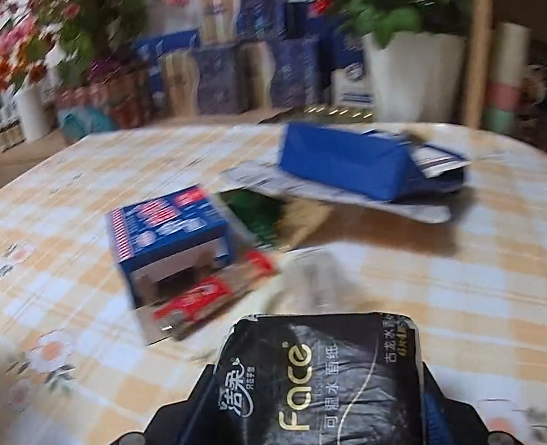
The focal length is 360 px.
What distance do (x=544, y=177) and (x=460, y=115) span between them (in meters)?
0.197

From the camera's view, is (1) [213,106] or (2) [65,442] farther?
(1) [213,106]

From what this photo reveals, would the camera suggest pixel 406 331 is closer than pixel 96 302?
Yes

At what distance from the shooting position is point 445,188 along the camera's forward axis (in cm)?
26.9

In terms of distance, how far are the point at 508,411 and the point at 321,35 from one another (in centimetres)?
80.5

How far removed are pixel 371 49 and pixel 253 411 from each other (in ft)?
1.866

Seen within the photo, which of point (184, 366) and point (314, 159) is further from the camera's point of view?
point (314, 159)

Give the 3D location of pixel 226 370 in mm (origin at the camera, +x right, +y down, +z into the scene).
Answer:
(-15, 44, 104)

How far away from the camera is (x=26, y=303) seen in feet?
0.803

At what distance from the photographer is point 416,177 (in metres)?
0.240

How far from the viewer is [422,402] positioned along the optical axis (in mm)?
87

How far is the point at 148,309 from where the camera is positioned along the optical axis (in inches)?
8.93

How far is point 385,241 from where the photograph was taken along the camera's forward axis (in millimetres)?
273

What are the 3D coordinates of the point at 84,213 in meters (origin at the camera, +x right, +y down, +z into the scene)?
(-0.212, -0.017, 0.371)

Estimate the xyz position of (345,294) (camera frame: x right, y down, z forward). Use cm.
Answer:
(4.5, 4.5, 22.2)

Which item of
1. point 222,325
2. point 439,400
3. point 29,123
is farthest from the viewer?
point 29,123

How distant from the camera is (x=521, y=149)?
455 mm

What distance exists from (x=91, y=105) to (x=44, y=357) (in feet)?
2.365

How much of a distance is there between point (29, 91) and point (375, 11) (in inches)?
44.46

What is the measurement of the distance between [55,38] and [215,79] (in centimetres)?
69.8

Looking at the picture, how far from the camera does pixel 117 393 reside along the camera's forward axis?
0.557 feet

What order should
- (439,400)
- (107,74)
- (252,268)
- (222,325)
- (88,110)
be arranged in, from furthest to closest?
(107,74)
(88,110)
(252,268)
(222,325)
(439,400)

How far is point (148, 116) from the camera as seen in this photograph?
2.948 feet
